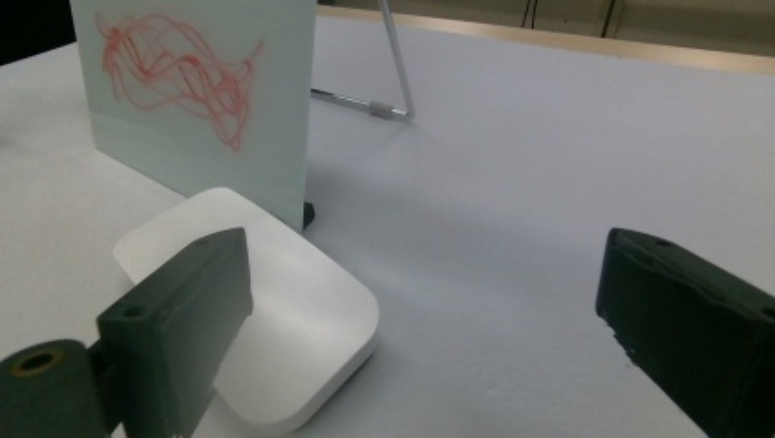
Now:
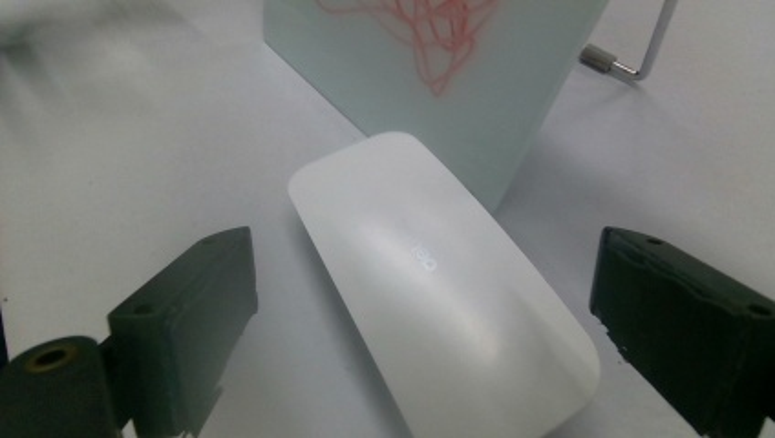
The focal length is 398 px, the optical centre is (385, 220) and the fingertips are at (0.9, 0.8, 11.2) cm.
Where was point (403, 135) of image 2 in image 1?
[217, 189]
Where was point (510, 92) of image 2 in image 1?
[280, 131]
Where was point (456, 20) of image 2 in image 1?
[232, 91]
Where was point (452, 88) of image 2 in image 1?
[244, 142]
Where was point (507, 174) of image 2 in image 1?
[297, 194]
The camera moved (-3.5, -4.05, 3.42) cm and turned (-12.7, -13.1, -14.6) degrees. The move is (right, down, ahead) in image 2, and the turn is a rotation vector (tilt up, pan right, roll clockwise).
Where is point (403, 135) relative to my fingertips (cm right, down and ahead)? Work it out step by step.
In image 1: (217, 189)
Lens distortion: small
Corrected for the turn = (217, 189) rotated by (12.7, 13.1, 14.6) degrees = (334, 72)
Parallax in x = 334 - 403 = -69 px
Pixels from centre = 334 - 385 = -51 px
Depth = (focal length * move right - pixels from centre * move ahead) / parallax = (398 * (-3.5) - (-51) * 3.42) / (-69) = (-1393 - (-174.42)) / (-69) = -1218.58 / (-69) = 17.7 cm
Right of the camera = (x - centre x) * depth / focal length = (403 - 385) * 17.7 / 398 = 0.8 cm
Down from the camera = (y - centre y) * depth / focal length = (135 - 220) * 17.7 / 398 = -3.8 cm
Offset = (right, down, depth) - fingertips = (0.8, -3.8, 17.7) - (0.9, 0.8, 11.2) = (-0.1, -4.6, 6.5) cm
Between the fingers? no
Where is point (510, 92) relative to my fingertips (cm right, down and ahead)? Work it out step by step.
In image 1: (280, 131)
Lens distortion: small
Corrected for the turn = (280, 131) rotated by (12.7, 13.1, 14.6) degrees = (407, 22)
Parallax in x = 407 - 510 = -103 px
Pixels from centre = 407 - 385 = 22 px
Depth = (focal length * move right - pixels from centre * move ahead) / parallax = (398 * (-3.5) - 22 * 3.42) / (-103) = (-1393 - 75.24) / (-103) = -1468.24 / (-103) = 14.3 cm
Right of the camera = (x - centre x) * depth / focal length = (510 - 385) * 14.3 / 398 = 4.5 cm
Down from the camera = (y - centre y) * depth / focal length = (92 - 220) * 14.3 / 398 = -4.6 cm
Offset = (right, down, depth) - fingertips = (4.5, -4.6, 14.3) - (0.9, 0.8, 11.2) = (3.6, -5.4, 3.1) cm
Between the fingers? no
